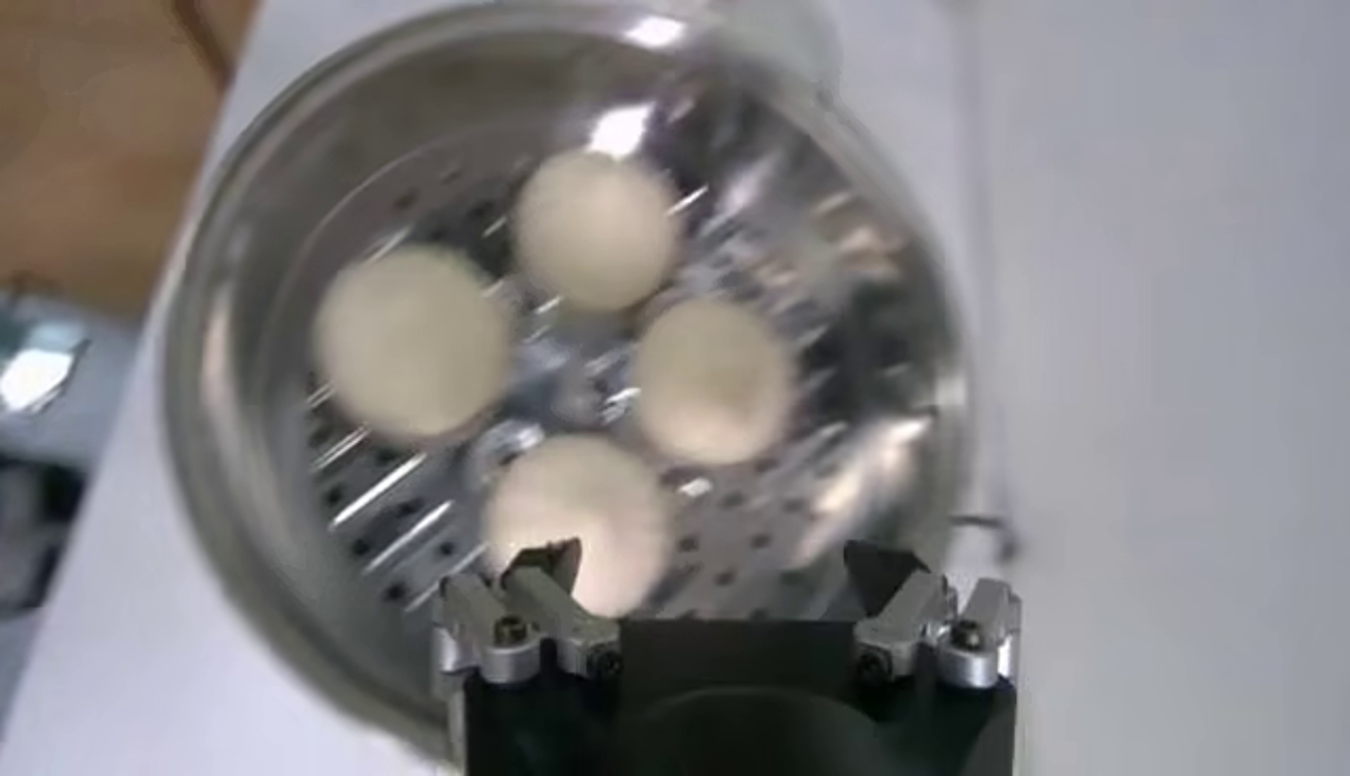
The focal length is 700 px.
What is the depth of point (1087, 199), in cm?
65.8
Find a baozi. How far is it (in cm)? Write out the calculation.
Location: (598, 230)
Opposite edges: (514, 213), (675, 249)
Span in the image = sqrt((675 - 514)**2 + (249 - 213)**2) = 165 px
True span ~ 7.6 cm
Depth = focal length * true span / span in the image = 700 * 7.6 / 165 = 32.2 cm
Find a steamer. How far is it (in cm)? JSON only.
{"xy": [222, 399], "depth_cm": 23.3}
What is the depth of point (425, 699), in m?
0.258
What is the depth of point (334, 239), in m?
0.305
